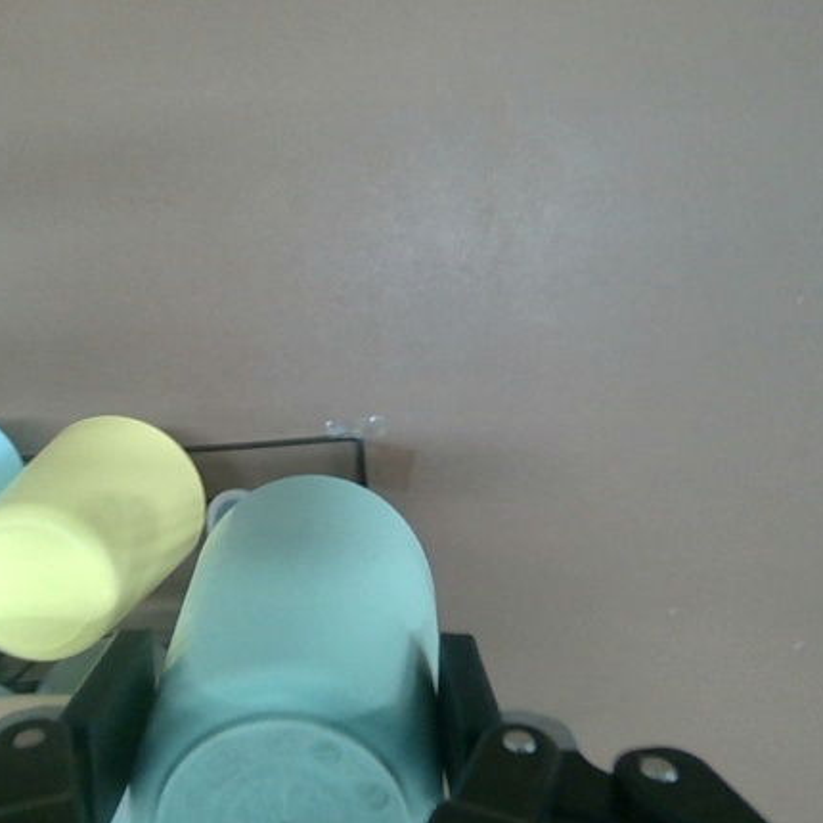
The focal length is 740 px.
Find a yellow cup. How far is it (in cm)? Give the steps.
Pixel: (100, 519)
Endpoints: (17, 478), (139, 600)
Size in pixels = √((139 − 17)² + (600 − 478)²) = 173 px
True size ≈ 6.2 cm
Depth = focal length × true size / size in pixels = 740 × 6.2 / 173 = 26.5 cm
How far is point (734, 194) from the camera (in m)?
0.38
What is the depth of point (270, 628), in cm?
13.6
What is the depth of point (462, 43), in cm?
37.6
